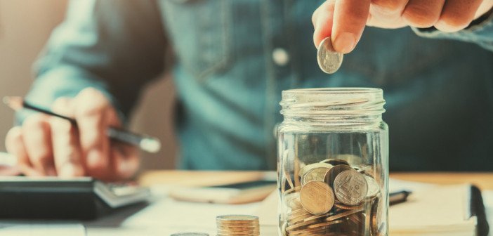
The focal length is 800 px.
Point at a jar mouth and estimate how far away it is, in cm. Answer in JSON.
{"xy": [333, 102], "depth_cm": 46.4}
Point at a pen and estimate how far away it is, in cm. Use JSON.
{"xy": [110, 130], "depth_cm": 69.9}
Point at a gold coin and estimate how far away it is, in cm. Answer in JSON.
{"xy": [237, 218], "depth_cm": 47.3}
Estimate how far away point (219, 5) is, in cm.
91.4
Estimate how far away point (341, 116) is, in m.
0.470
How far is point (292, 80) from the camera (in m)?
0.871
